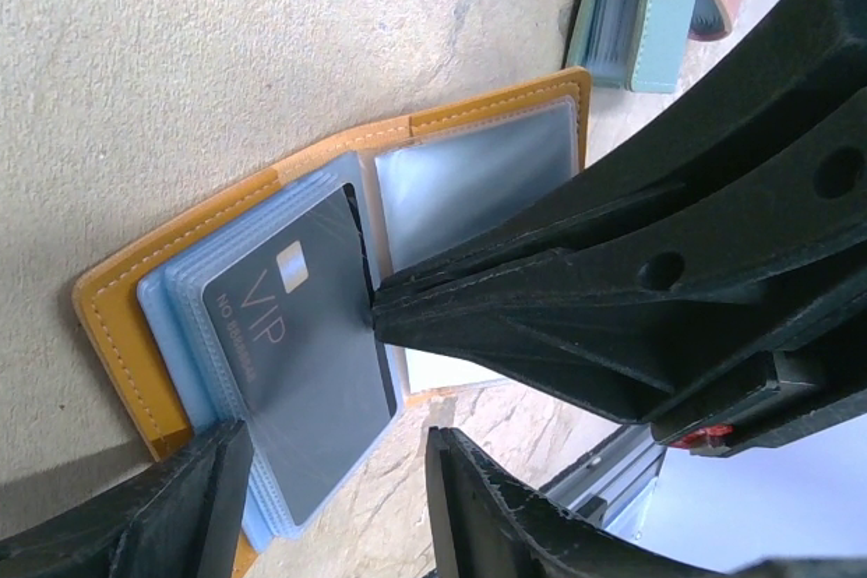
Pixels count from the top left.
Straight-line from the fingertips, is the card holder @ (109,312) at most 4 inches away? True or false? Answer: True.
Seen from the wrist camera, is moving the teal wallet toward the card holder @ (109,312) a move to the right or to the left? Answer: Left.
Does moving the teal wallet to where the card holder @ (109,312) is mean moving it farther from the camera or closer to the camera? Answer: Closer.
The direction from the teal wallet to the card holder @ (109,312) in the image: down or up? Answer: Down.
